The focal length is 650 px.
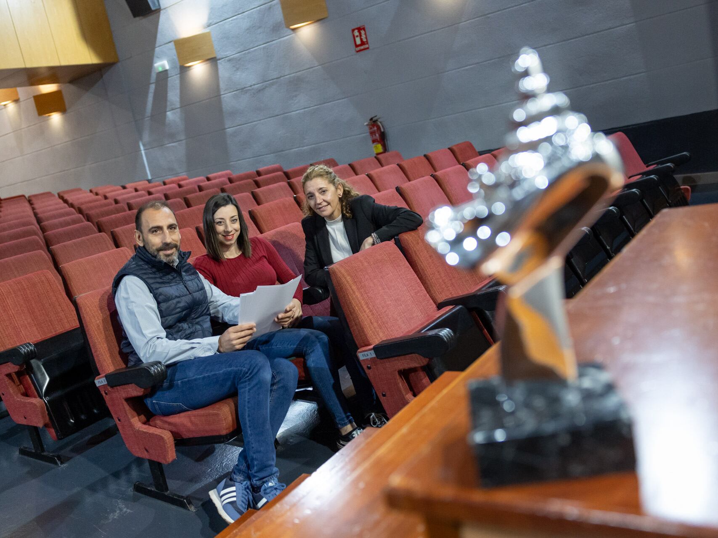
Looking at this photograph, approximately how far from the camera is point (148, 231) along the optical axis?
1.68m

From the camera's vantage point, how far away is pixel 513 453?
0.40m

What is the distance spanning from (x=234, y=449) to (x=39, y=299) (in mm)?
790

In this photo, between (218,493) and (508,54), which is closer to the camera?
(218,493)

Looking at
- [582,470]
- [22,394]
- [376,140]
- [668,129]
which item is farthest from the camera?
[376,140]

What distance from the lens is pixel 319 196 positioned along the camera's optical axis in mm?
2177

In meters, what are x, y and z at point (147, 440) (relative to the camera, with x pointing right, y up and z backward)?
(-0.51, -0.41, -1.54)

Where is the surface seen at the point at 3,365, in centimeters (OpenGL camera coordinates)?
(-104, -28, -189)

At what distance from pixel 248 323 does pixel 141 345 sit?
26cm

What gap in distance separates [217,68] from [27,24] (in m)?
2.22

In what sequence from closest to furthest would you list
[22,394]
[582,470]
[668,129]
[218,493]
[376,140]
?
[582,470], [218,493], [22,394], [668,129], [376,140]

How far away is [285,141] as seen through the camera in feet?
22.3

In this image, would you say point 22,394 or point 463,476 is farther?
point 22,394

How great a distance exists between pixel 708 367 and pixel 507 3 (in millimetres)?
5231

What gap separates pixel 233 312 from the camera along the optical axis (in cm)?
187

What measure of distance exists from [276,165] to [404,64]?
1478 millimetres

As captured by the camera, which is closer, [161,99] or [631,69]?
[631,69]

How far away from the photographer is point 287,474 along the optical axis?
5.45 ft

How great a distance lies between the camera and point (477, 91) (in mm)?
5480

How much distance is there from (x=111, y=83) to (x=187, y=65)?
56.3 inches

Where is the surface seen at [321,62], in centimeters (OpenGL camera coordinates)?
(-36, 201, -630)

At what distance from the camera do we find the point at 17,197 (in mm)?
7404

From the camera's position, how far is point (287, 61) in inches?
257
